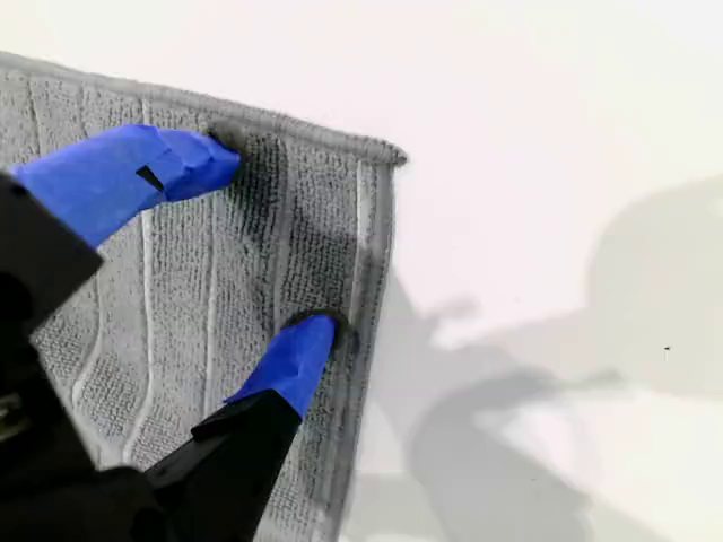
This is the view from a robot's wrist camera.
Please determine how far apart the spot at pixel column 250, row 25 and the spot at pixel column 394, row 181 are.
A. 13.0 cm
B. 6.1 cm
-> B. 6.1 cm
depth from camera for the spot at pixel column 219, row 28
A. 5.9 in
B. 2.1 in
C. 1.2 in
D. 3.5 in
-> A. 5.9 in
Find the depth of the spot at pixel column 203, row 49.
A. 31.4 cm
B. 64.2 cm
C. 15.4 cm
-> C. 15.4 cm
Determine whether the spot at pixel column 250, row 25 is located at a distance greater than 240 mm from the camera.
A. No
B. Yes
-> A. No
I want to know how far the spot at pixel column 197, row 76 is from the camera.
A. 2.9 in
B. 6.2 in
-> B. 6.2 in
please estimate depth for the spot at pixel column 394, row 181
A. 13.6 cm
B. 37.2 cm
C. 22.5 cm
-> A. 13.6 cm
